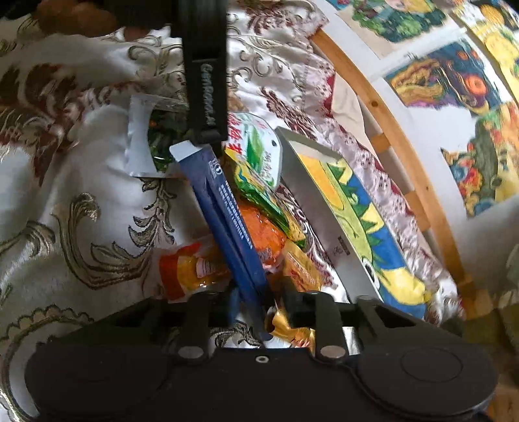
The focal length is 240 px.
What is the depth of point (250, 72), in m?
0.404
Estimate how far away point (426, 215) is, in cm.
59.1
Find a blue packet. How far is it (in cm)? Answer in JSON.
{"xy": [199, 163], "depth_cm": 11.6}
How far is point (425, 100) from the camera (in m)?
0.558
